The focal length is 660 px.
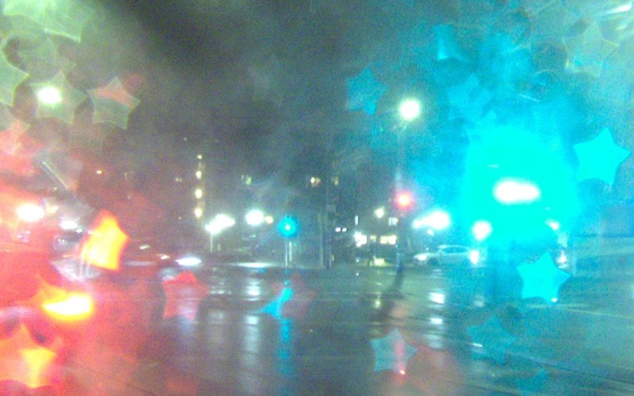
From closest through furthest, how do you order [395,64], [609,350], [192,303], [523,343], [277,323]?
[395,64]
[609,350]
[523,343]
[277,323]
[192,303]

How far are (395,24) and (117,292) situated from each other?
109 inches

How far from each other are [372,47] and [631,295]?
62.7ft

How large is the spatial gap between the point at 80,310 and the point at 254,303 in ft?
32.2

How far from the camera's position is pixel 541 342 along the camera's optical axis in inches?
415

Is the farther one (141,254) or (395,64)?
(141,254)

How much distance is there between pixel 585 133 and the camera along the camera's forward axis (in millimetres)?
11607

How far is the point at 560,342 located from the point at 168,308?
8499 millimetres

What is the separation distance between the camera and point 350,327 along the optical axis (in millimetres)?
12313

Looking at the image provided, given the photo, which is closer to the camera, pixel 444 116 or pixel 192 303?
pixel 192 303

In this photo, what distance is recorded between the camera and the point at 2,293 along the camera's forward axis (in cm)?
598

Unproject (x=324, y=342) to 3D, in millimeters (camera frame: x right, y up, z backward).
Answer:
(417, -7650, -35547)

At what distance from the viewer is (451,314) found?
15.3 meters

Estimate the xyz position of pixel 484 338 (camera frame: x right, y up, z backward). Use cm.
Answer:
(295, -240, -1150)

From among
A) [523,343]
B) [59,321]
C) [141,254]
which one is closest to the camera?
[59,321]

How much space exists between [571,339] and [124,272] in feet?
52.2

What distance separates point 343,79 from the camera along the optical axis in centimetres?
225

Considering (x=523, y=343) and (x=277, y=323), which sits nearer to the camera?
(x=523, y=343)

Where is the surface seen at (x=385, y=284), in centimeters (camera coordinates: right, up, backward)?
(239, -295, -2292)

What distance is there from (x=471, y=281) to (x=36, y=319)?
21.2 meters

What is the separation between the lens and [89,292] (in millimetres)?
6304

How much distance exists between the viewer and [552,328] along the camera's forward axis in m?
12.1

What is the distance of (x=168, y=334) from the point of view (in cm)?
1076
